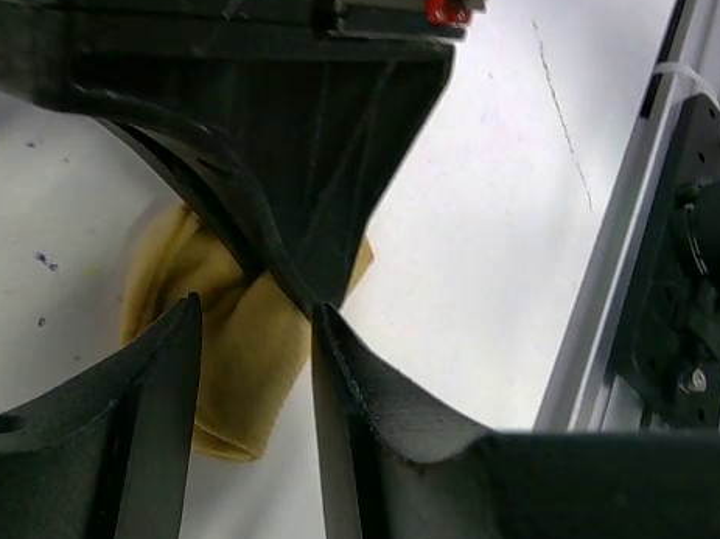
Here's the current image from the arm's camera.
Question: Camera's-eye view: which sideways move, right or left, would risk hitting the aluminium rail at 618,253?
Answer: right

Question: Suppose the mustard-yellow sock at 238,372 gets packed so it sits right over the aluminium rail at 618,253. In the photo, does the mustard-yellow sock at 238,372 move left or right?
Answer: right

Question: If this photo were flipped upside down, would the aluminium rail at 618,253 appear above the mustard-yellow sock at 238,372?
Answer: no

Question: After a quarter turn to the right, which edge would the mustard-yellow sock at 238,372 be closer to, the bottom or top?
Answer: top

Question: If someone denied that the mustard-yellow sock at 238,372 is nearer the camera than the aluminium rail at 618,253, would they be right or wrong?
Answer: wrong

